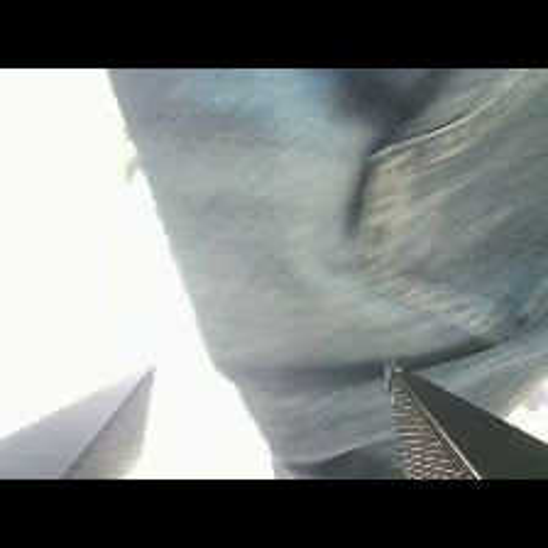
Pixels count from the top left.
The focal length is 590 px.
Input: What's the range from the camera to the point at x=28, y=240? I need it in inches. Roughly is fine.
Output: about 10 in
